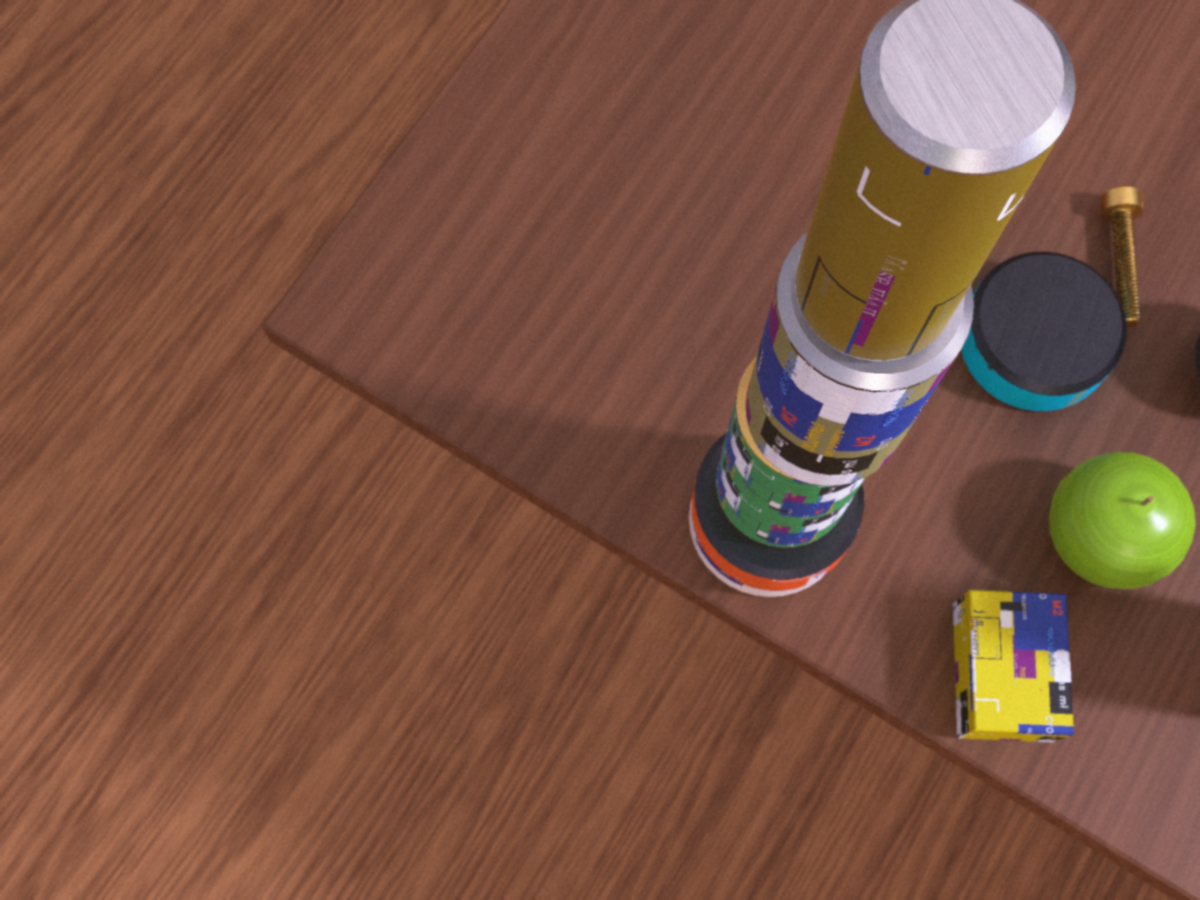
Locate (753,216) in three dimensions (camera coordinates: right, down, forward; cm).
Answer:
(9.0, -13.6, 83.2)

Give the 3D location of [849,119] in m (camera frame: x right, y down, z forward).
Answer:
(0.064, -0.085, 0.368)

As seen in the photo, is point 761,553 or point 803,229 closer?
point 761,553

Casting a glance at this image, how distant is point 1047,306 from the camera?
2.547 feet

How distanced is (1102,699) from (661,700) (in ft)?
2.37

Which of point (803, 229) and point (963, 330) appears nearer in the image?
point (963, 330)

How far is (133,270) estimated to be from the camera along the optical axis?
1572mm

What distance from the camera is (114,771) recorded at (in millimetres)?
1409

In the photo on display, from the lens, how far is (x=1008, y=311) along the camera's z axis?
775 mm

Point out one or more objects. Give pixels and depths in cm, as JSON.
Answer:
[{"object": "box", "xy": [1012, 666], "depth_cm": 71.5}]

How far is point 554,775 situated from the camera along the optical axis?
4.614ft

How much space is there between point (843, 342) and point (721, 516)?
0.844 ft

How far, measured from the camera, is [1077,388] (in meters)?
0.76

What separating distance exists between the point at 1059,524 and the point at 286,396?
3.226 feet

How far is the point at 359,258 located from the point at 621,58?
20.2 cm

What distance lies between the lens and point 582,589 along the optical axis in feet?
4.80

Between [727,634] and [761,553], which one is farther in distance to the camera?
[727,634]

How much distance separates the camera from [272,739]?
55.81 inches
